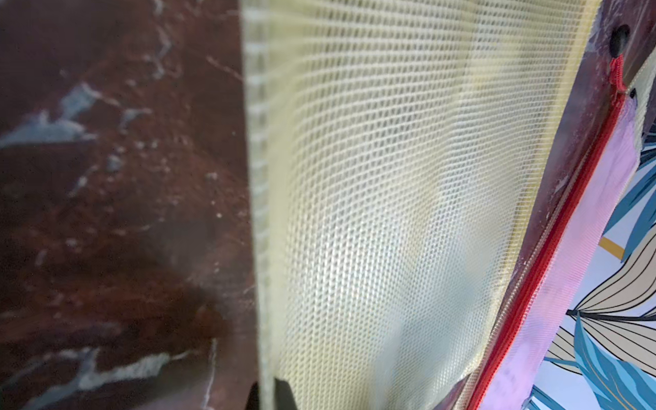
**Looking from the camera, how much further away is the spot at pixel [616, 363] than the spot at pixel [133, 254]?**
~0.579 m

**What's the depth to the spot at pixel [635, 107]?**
~0.355 m

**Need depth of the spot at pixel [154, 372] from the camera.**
~0.081 m

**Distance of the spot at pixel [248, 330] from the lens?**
~0.101 m

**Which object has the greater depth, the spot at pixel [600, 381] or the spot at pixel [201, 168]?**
The spot at pixel [600, 381]

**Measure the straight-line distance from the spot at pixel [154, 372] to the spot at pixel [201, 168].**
~0.051 m

